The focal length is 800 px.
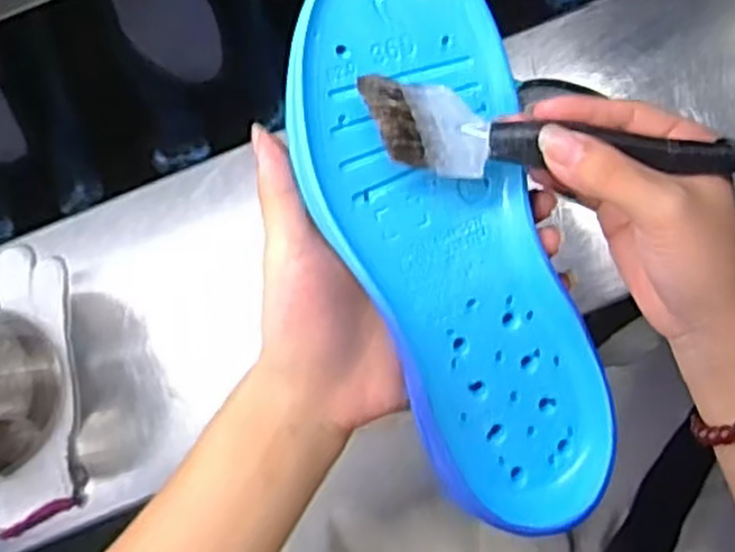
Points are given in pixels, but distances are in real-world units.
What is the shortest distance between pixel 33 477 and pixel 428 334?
0.490 m

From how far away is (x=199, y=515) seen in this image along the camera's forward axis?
361 mm

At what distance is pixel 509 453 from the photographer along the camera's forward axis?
356 millimetres

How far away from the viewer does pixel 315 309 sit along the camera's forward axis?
13.44 inches

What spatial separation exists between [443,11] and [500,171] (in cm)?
7.2

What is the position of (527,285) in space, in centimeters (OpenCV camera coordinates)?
(7.0, 0.4, 34.7)

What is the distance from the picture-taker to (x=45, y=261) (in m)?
0.743

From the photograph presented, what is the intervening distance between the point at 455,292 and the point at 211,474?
119mm

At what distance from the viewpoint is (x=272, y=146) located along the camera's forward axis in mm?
337

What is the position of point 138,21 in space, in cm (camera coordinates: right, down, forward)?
(-19.2, -22.5, 74.1)

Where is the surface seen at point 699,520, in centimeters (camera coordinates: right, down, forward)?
(18.7, 13.7, 44.5)

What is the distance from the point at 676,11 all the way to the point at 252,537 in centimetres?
50.0

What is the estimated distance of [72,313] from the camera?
0.743 meters

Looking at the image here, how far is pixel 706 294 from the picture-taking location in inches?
11.55

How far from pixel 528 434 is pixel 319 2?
0.201 metres

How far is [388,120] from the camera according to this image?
1.021ft

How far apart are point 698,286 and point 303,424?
0.170m

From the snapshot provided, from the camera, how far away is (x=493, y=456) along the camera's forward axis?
13.93 inches
